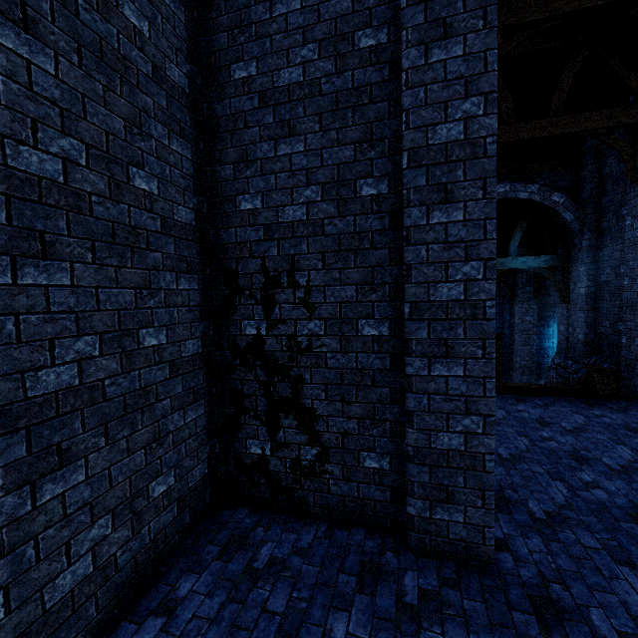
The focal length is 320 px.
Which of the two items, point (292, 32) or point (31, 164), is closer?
point (31, 164)

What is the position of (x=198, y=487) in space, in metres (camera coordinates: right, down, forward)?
(-1.48, 2.08, 3.92)

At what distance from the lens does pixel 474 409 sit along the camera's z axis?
3.10 metres

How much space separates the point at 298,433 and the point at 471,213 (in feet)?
10.1

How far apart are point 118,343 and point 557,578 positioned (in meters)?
4.64

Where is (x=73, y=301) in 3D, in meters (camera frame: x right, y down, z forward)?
(-1.92, -0.14, 2.49)

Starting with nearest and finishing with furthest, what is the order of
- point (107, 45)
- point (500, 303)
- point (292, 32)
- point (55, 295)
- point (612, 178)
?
point (55, 295), point (107, 45), point (292, 32), point (612, 178), point (500, 303)

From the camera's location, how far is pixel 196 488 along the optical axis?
3885 millimetres

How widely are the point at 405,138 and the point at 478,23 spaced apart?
3.59 ft

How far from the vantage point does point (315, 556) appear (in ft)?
11.0

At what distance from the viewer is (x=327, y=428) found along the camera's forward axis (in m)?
3.85

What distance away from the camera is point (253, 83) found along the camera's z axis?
3.80 meters

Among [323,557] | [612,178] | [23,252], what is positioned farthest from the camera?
[612,178]

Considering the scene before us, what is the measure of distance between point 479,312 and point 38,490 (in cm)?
381

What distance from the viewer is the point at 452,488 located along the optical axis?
10.5ft

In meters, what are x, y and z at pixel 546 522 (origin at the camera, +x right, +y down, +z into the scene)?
(2.68, 2.40, 3.76)

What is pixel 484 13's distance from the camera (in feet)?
9.34

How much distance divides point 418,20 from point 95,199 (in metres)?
3.36

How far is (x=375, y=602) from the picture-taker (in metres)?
2.84

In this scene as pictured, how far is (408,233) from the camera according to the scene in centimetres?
317

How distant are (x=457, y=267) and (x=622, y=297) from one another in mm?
8887

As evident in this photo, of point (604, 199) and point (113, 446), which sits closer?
point (113, 446)

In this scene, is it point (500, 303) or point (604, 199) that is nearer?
point (604, 199)
